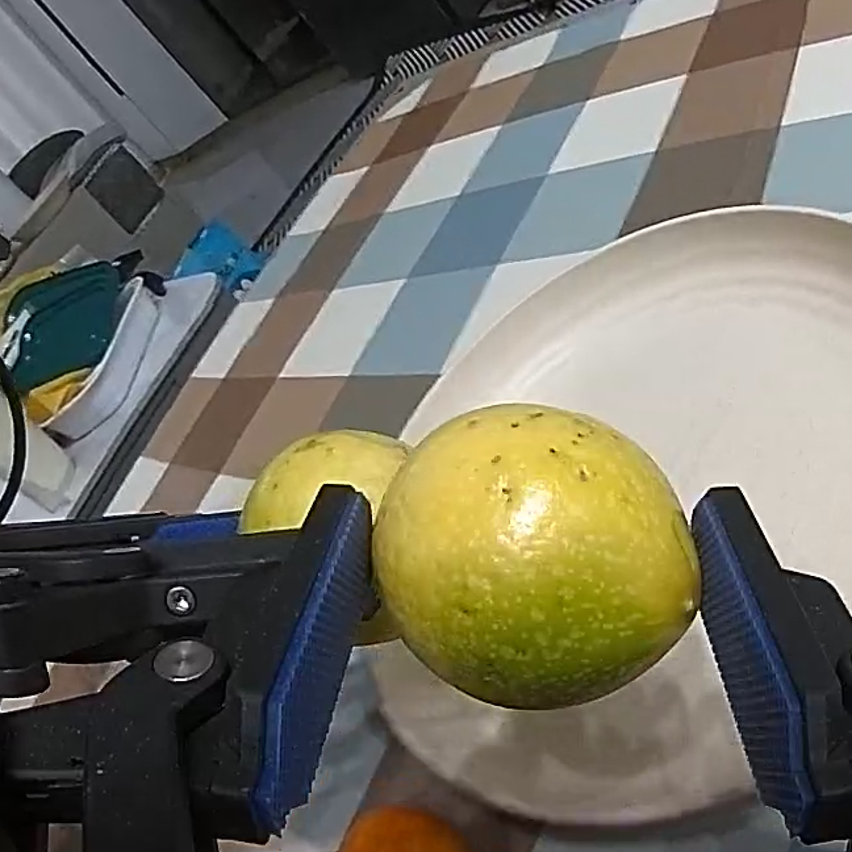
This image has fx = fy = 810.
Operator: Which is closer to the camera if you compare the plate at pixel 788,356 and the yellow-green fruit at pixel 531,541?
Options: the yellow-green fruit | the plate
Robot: the yellow-green fruit
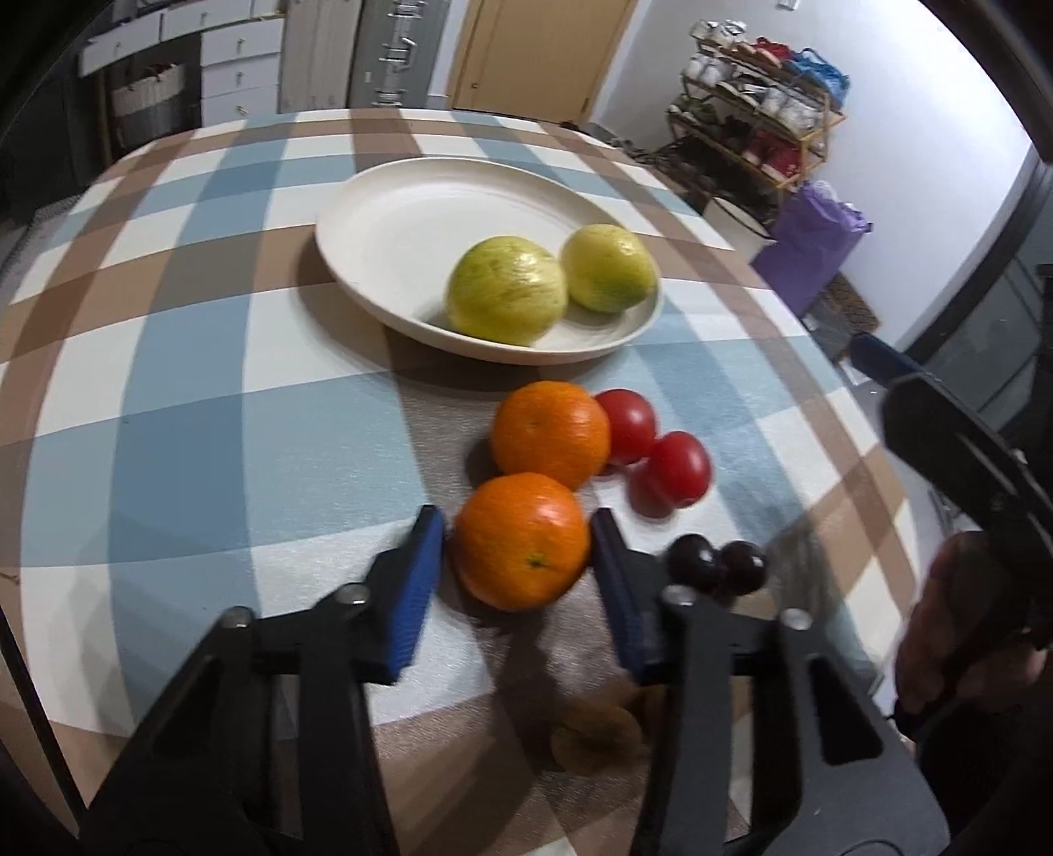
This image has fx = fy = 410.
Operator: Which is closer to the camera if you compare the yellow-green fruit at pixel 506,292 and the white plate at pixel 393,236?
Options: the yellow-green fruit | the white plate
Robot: the yellow-green fruit
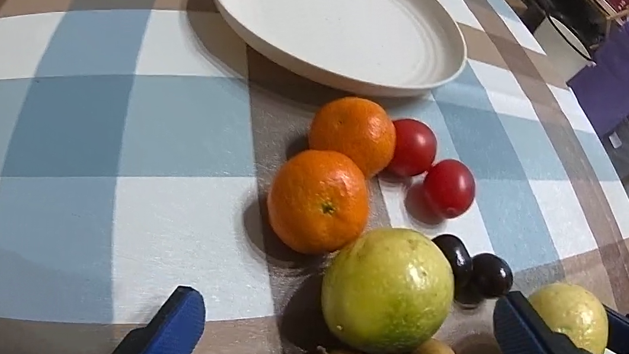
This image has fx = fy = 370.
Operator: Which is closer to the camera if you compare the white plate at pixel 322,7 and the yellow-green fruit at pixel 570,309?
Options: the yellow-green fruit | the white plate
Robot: the yellow-green fruit
